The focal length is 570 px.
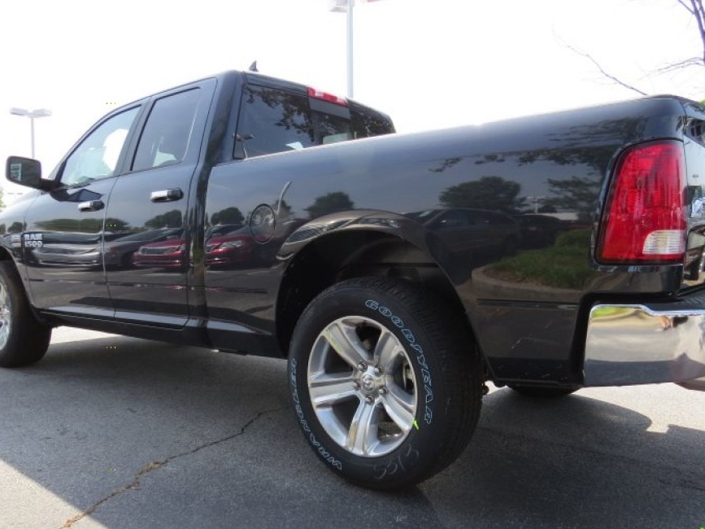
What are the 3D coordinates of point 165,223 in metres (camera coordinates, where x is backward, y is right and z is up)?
(-3.15, -1.03, 0.23)

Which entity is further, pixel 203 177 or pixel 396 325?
pixel 203 177

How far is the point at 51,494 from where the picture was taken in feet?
7.97

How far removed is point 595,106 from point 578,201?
1.11 ft

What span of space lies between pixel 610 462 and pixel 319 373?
4.74 feet

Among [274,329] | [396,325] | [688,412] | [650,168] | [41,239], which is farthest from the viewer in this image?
[41,239]

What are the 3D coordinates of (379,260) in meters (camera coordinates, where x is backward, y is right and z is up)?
(-2.60, 0.12, 0.02)

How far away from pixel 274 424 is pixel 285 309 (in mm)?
890

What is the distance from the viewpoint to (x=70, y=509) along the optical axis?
2.30 metres

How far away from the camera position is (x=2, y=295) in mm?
4600

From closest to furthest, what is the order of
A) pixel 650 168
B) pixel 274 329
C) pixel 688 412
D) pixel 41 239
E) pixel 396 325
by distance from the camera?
pixel 650 168
pixel 396 325
pixel 274 329
pixel 688 412
pixel 41 239

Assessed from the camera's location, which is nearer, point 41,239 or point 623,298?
point 623,298

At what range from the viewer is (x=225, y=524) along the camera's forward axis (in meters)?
2.16

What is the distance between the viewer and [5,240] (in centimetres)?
452

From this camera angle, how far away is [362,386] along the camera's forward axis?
2402 millimetres

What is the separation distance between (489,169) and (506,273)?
0.38 m

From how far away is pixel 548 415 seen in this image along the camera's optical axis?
338 cm

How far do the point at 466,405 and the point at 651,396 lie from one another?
233 centimetres

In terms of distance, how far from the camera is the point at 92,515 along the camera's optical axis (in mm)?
2245

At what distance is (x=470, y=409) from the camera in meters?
2.13

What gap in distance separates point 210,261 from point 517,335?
5.30 ft

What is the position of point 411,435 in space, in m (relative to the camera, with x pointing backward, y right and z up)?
(-2.17, 0.23, -0.65)

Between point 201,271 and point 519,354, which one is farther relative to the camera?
point 201,271
